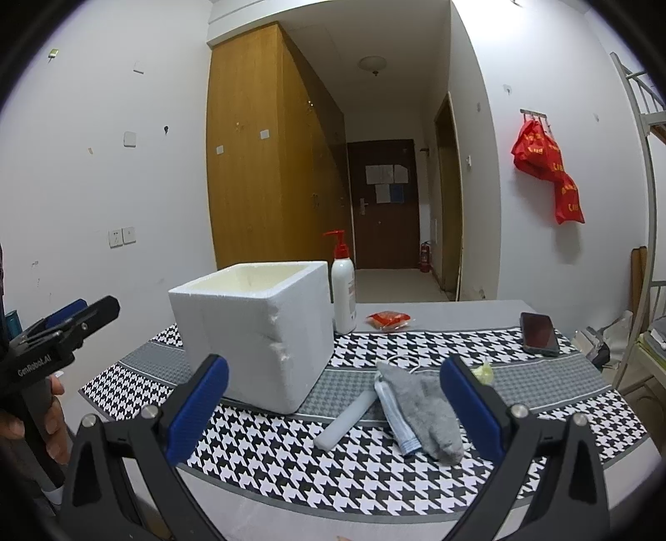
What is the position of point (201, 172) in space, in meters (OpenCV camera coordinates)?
(-0.920, -0.770, 1.479)

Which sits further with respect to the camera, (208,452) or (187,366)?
(187,366)

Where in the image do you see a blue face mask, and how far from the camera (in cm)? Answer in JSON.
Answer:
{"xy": [393, 419], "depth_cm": 23.9}

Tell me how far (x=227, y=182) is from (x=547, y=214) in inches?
79.97

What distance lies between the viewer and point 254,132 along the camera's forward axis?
1392 millimetres

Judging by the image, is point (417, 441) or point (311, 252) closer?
point (417, 441)

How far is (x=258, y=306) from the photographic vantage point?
24.9cm

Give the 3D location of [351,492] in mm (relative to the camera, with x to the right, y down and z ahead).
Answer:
(17, 196, 179)

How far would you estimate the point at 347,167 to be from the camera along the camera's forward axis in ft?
11.940

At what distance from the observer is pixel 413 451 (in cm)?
21.7

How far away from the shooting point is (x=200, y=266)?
156.2 centimetres

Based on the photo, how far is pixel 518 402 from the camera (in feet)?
0.802

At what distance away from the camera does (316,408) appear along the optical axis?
30.4cm

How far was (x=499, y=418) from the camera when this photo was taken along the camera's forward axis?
0.060 metres

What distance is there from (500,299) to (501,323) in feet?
3.244

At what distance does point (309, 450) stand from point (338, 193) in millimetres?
3089

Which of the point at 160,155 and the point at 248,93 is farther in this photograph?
the point at 248,93

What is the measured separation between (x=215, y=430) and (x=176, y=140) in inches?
65.75
